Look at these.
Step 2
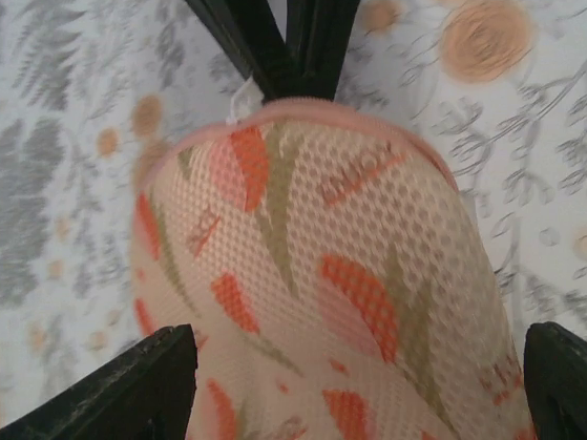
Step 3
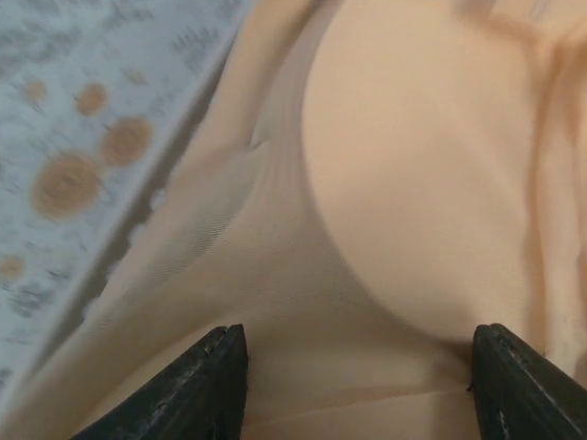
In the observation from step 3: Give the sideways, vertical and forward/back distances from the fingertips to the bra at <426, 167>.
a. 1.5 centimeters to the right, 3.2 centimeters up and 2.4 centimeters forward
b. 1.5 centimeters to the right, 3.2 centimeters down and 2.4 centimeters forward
a.
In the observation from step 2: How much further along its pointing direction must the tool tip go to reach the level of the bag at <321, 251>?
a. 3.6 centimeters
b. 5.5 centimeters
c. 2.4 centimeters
c.
